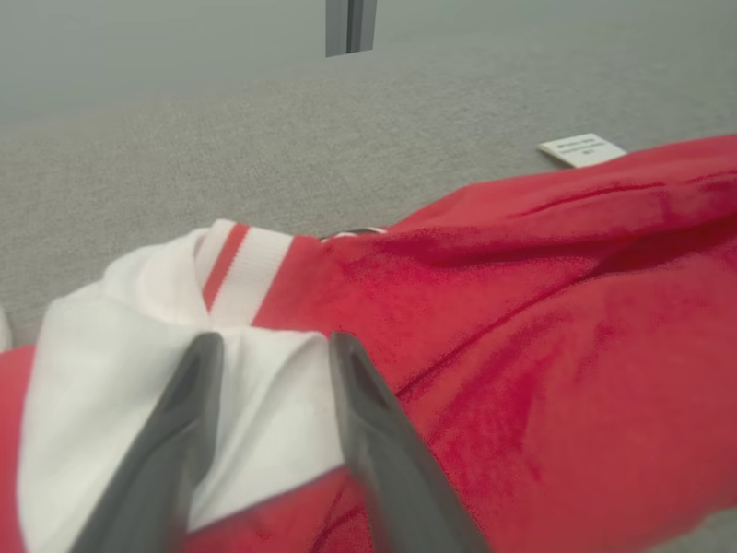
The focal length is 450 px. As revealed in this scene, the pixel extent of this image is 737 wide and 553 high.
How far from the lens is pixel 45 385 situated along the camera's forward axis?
3.44 inches

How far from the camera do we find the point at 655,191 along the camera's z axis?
13.3 centimetres

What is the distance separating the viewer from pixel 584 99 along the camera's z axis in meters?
0.246

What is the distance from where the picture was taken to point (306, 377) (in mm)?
101

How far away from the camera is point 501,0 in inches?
25.94

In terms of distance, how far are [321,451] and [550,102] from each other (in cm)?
21.5

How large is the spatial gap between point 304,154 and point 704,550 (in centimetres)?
18.1

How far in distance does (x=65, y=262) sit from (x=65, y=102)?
46.8cm

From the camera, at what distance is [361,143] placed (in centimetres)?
21.3

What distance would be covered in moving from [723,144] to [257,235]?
156mm

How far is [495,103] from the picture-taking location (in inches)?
9.53

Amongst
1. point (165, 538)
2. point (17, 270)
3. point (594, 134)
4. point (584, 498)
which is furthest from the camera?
point (594, 134)

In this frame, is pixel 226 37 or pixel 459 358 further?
pixel 226 37

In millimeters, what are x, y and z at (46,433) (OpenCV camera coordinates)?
(-66, 33, 83)

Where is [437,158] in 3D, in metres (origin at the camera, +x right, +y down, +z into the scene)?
(0.028, -0.050, 0.203)

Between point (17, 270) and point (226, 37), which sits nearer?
point (17, 270)

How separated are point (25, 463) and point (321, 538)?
2.49 inches

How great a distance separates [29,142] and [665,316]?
0.969ft

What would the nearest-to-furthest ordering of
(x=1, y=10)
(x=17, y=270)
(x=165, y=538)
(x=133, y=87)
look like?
1. (x=165, y=538)
2. (x=17, y=270)
3. (x=1, y=10)
4. (x=133, y=87)

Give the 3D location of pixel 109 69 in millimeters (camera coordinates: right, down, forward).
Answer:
(-302, -246, 493)

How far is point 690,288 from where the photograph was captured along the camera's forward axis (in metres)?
0.142

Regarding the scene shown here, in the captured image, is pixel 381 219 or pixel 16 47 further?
pixel 16 47

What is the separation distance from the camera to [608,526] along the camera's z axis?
98 mm
